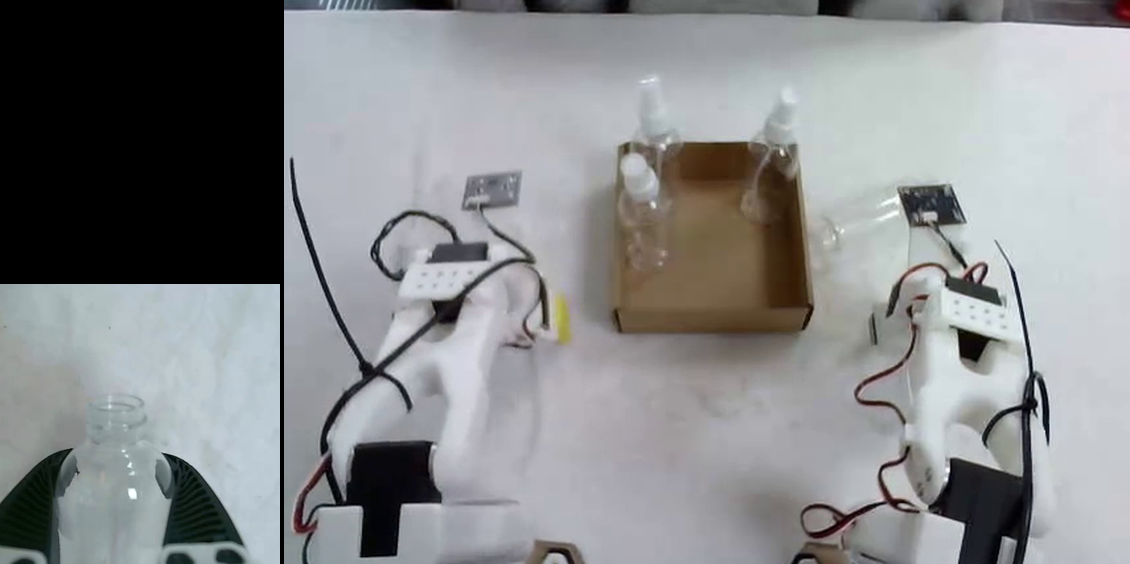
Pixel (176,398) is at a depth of 14.7 cm.
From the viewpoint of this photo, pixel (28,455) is 14.2 cm away.
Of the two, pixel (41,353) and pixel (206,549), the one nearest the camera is pixel (206,549).
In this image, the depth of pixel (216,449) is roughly 15.4 cm.
